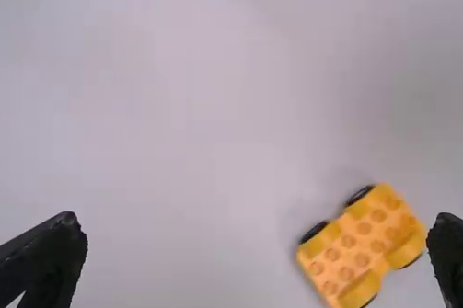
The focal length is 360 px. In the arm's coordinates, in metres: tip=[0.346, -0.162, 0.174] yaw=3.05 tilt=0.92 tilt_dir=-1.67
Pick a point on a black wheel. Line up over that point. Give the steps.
Black wheel: pixel (319, 227)
Where the gripper would land: (250, 265)
Gap right in the picture ≈ 0.055 m
Gap up in the picture ≈ 0.027 m
Picture right, in the arm's axes = (cos(yaw), sin(yaw)) = (cos(3.05), sin(3.05)) = (-0.996, 0.091)
Picture up, in the arm's axes = (-sin(yaw), cos(yaw)) = (-0.091, -0.996)
Move = gap right × picture right + gap up × picture up = 0.055 × (-0.996, 0.091) + 0.027 × (-0.091, -0.996) = (-0.057, -0.022) m
New position = tip + move = (0.346, -0.162) + (-0.057, -0.022) = (0.289, -0.184) m
Length of the move = √((-0.057)² + (-0.022)²) = 0.061 m
Already lined up (within 0.02 m)? 0.061 ≥ 0.02, so no
